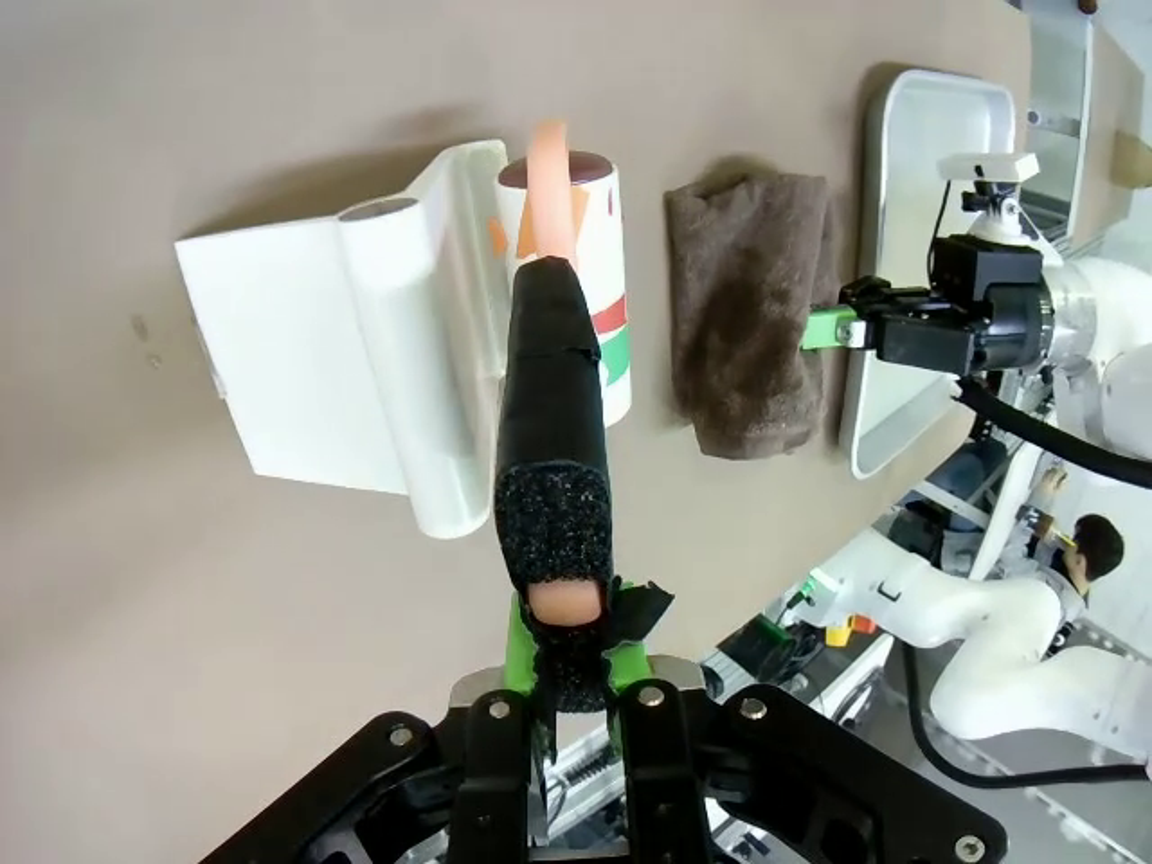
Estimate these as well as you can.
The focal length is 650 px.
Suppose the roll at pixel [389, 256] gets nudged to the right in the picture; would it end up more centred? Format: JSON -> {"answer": "yes"}
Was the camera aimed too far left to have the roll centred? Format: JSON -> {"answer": "no"}
